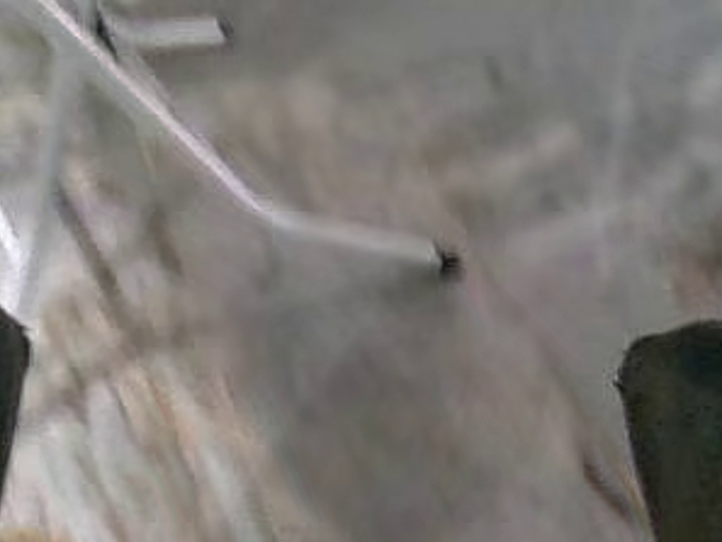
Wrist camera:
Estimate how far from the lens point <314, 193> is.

Close to 114.2 centimetres.

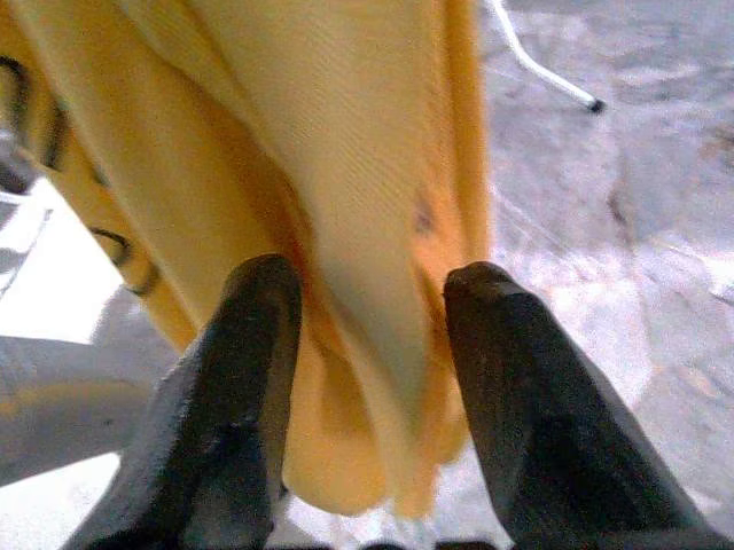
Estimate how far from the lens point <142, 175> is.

Close to 9.2 centimetres.

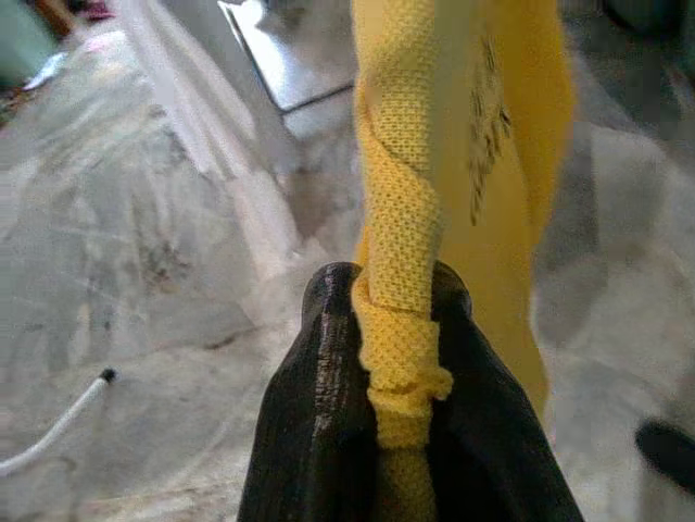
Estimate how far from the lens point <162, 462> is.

Close to 87.1 centimetres.

